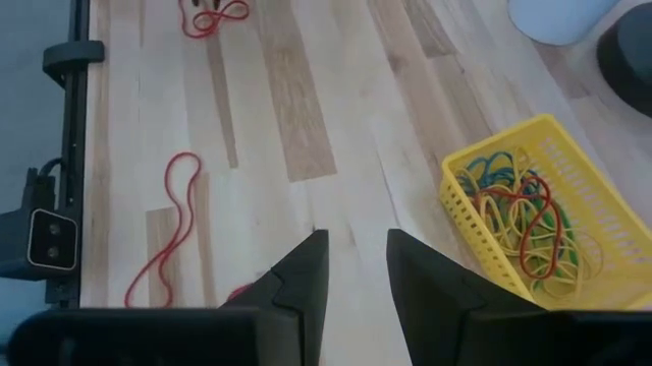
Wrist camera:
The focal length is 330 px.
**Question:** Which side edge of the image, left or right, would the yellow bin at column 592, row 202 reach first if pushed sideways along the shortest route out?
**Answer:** right

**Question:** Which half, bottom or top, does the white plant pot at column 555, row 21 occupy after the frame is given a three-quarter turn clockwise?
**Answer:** top

